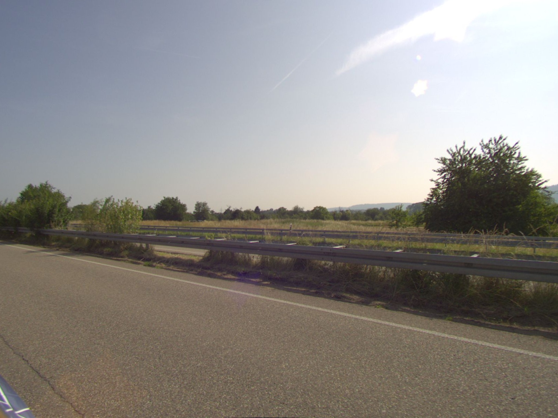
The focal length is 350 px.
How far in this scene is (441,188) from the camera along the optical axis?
40.8 meters

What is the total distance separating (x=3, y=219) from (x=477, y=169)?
1734 inches

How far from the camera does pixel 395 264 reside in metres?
6.44

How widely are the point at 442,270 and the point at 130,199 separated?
11.7 metres

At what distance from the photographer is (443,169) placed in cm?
3929

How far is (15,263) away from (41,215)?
1002 centimetres

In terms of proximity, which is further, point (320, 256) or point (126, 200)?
point (126, 200)

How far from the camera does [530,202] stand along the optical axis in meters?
32.9

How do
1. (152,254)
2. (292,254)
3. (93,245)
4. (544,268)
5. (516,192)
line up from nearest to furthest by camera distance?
(544,268) < (292,254) < (152,254) < (93,245) < (516,192)

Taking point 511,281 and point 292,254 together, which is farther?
point 292,254

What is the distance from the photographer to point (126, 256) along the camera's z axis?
1269cm

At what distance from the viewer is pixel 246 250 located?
8.87 metres

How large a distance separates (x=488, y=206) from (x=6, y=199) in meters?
43.5

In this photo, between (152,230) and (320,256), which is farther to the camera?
(152,230)

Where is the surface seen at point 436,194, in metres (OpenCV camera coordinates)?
(18.33, -1.66, 41.08)

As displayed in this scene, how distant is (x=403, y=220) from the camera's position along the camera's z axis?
169 ft

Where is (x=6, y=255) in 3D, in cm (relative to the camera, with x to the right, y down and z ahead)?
(-1041, 174, 1297)

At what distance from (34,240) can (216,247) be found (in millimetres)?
16915

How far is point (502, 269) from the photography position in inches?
212

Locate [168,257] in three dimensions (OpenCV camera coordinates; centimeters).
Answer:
(-381, 163, 1191)

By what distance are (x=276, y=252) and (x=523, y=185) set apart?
122 ft

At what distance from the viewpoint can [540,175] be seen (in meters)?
35.1

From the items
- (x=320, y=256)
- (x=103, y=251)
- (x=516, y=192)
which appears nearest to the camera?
(x=320, y=256)
